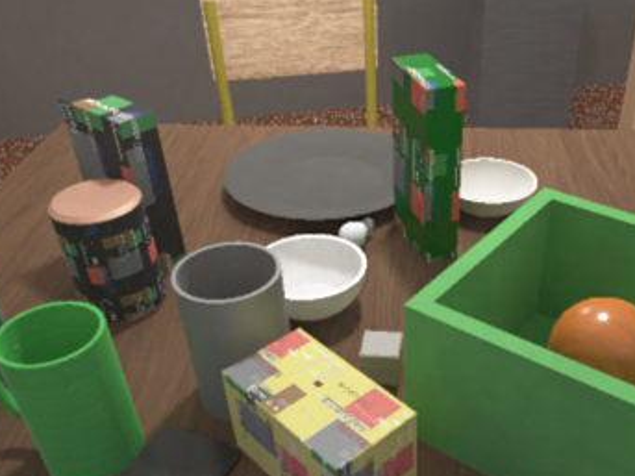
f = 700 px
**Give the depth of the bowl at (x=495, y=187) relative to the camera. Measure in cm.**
Around 81.7 cm.

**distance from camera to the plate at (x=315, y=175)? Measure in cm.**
Around 88.0 cm.

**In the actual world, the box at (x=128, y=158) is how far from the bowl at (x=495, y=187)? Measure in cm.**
Around 40.5 cm.

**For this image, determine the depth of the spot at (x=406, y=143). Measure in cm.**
Around 68.9 cm.

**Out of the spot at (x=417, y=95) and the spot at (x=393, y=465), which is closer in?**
The spot at (x=393, y=465).

